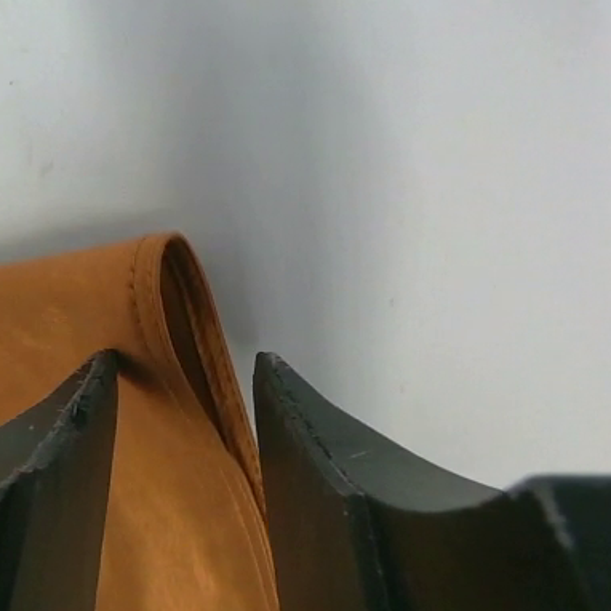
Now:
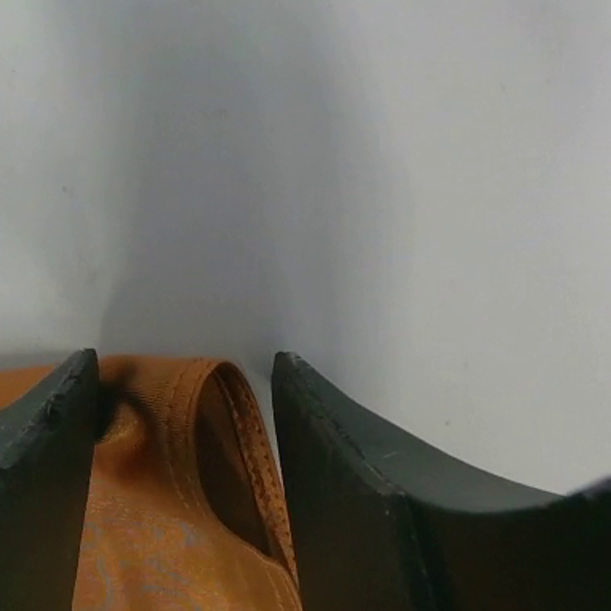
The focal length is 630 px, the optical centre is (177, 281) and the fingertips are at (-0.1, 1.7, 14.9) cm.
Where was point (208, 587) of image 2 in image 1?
[178, 493]
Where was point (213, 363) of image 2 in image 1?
[163, 239]
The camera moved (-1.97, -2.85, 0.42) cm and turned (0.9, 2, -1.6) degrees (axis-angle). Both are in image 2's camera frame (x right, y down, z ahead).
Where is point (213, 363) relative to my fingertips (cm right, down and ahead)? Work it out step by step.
Same point in image 1: (163, 239)
Lens distortion: small
With the camera's turn undone = (163, 239) rotated by (-0.9, -2, 1.6) degrees = (142, 248)
Disparity in y = 248 - 363 = -115 px
Pixels from centre = 248 - 281 = -33 px
Depth = (focal length × move down - pixels from centre × move ahead) / disparity = (630 × (-2.85) - (-33) × 0.42) / (-115) = (-1795.5 - (-13.86)) / (-115) = -1781.64 / (-115) = 15.5 cm
Right of the camera = (x - centre x) × depth / focal length = (213 - 177) × 15.5 / 630 = 0.9 cm
Down from the camera = (y - centre y) × depth / focal length = (363 - 281) × 15.5 / 630 = 2.0 cm
Offset = (right, down, depth) - fingertips = (0.9, 2.0, 15.5) - (-0.1, 1.7, 14.9) = (1.0, 0.3, 0.6) cm
Between the fingers? yes
